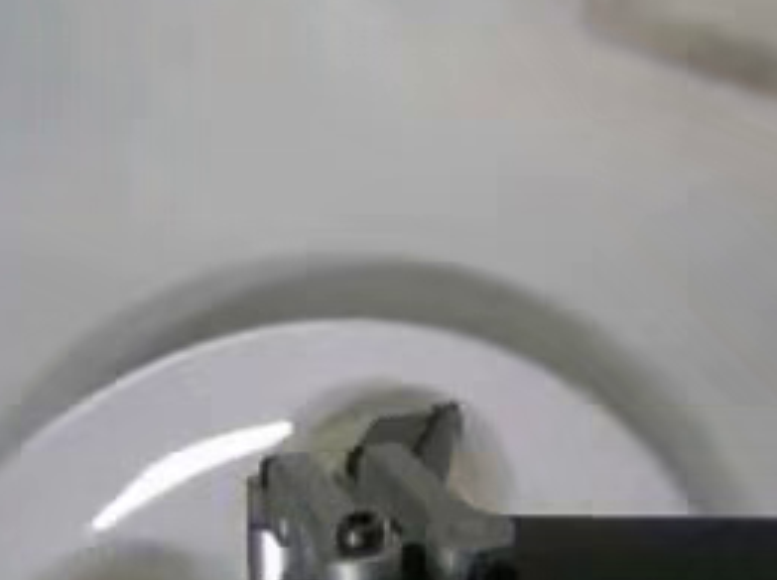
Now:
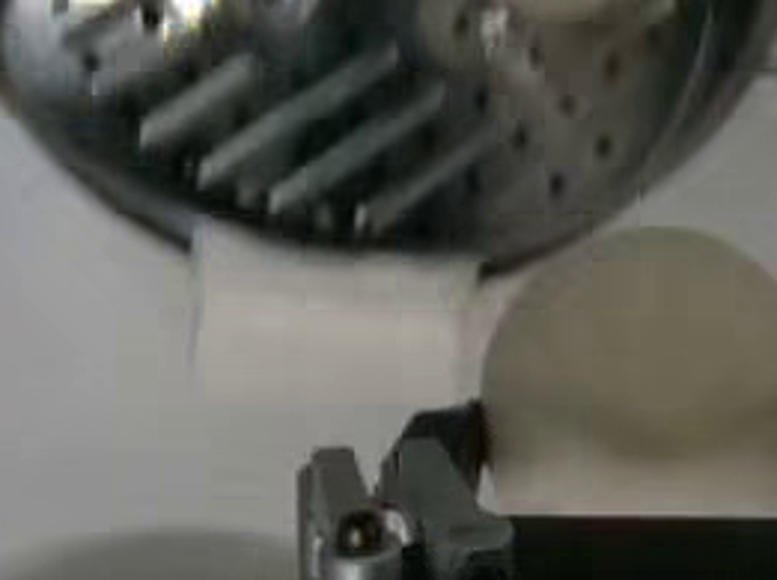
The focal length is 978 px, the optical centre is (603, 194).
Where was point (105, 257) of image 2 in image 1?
out of view
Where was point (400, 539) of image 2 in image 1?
on the gripper
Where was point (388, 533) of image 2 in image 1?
on the gripper
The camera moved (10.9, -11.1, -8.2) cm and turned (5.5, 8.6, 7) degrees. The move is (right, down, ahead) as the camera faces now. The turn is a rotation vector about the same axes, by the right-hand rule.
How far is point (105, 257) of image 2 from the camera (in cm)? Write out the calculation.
Match in image 1: out of view, so can't triangulate
Depth ≈ 47.4 cm
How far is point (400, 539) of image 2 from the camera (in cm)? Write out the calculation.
Match in image 1: it moves with the camera, so can't triangulate
Depth ≈ 15.3 cm
